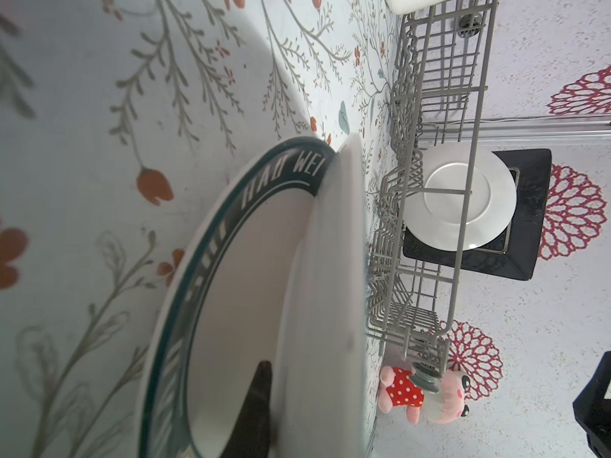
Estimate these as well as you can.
<question>From where this photo was taken, how far away is the surface at 583,228? Tell me briefly.</question>
<answer>Looks like 56.8 cm.</answer>
<question>The surface at 75,363 is how far from the camera? Tell me briefly.</question>
<answer>That's 5.7 cm.</answer>
<question>Is the surface at 189,18 more than 11 cm from where the picture was taken?</question>
<answer>no</answer>
<question>Compare the depth of the surface at 394,15 and the surface at 110,189. Which is farther? Tell me briefly.</question>
<answer>The surface at 394,15, by depth.</answer>
<question>Depth reading at the surface at 511,357? Tell me briefly.</question>
<answer>About 59.4 cm from the camera.</answer>
<question>How far into the scene is the surface at 359,28, counting from the camera? Tell me briefly.</question>
<answer>About 18.5 cm.</answer>
